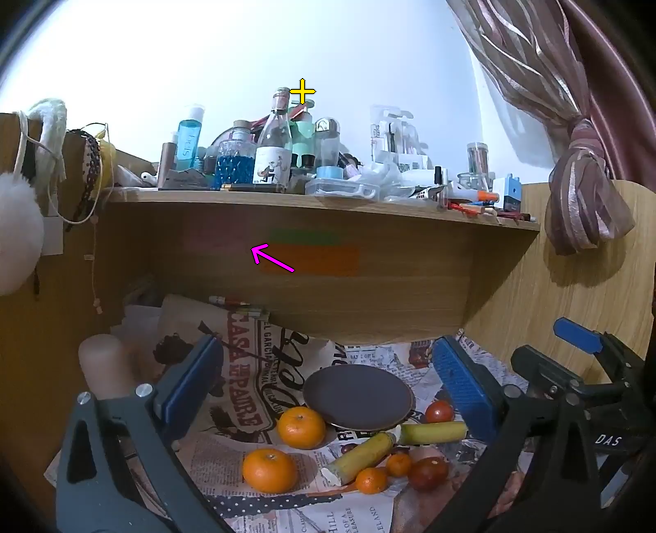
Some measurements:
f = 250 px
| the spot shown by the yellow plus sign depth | 47 centimetres. |
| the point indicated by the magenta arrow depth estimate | 51 centimetres. |
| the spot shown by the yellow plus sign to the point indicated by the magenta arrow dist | 38 centimetres. |
